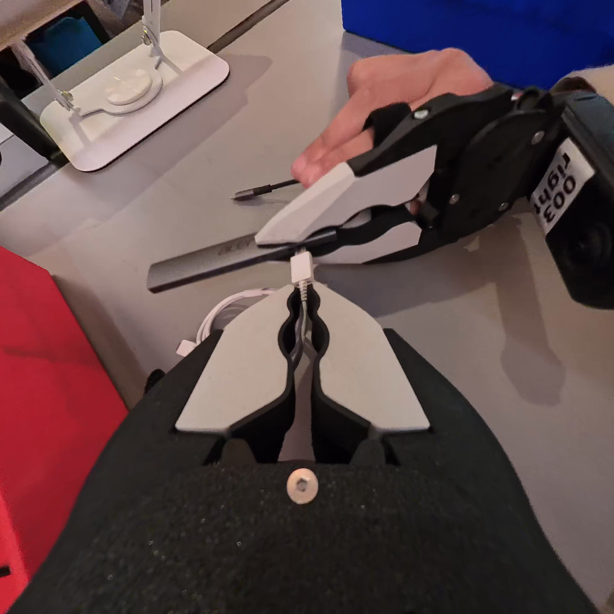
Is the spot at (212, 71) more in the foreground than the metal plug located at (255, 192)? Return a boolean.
False
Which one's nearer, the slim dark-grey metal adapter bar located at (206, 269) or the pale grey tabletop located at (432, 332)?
slim dark-grey metal adapter bar
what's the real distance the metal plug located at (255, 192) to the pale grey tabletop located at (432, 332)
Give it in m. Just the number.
0.203
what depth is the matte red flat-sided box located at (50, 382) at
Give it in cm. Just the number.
15.3
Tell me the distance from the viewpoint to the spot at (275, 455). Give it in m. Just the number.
0.179
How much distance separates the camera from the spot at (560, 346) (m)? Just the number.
0.179
